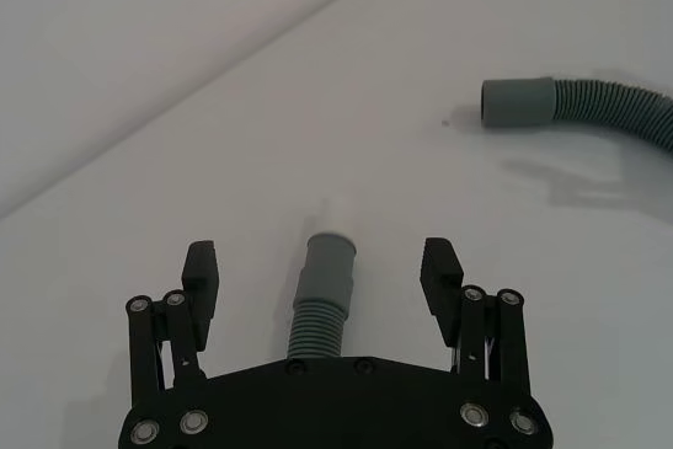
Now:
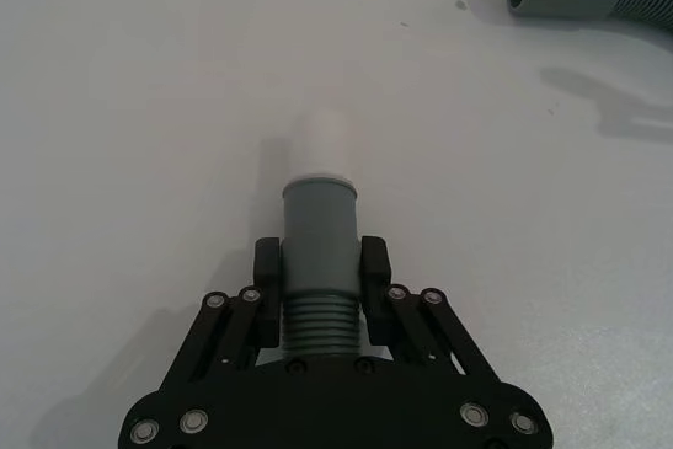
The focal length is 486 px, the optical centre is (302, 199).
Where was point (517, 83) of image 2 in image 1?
[479, 170]
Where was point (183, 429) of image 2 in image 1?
on the gripper
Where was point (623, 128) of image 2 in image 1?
[565, 197]
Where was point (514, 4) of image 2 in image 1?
[483, 118]
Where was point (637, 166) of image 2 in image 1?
[575, 223]
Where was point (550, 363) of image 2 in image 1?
hidden
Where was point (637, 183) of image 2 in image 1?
[573, 235]
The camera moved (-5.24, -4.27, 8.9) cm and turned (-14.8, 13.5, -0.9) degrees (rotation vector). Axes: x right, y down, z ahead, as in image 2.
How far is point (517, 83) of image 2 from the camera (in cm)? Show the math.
In image 1: (479, 170)
Lens distortion: small
With the camera's turn undone = (479, 170) rotated by (14.8, -13.5, 0.9) degrees = (364, 46)
Parallax in x = 364 − 517 = -153 px
Pixels from centre = 364 − 302 = 62 px
Depth = (focal length × move right − pixels from centre × move ahead) ÷ parallax = (486 × (-5.24) − 62 × 8.9) ÷ (-153) = (-2546.64 − 551.8) ÷ (-153) = -3098.44 ÷ (-153) = 20.3 cm
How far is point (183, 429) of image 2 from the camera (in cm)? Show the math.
In image 1: it moves with the camera, so can't triangulate
Depth ≈ 9.0 cm
